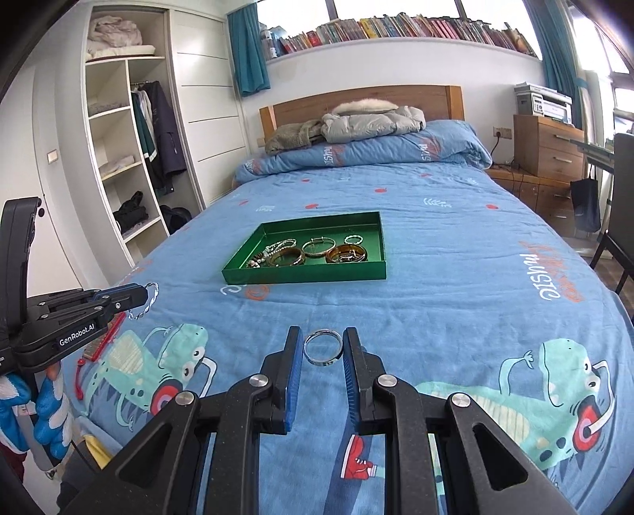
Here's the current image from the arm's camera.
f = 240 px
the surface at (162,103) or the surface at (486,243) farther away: The surface at (162,103).
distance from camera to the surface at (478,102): 47 inches.
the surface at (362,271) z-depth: 15 inches.
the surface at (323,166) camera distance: 53 inches.
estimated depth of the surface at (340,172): 46 inches.
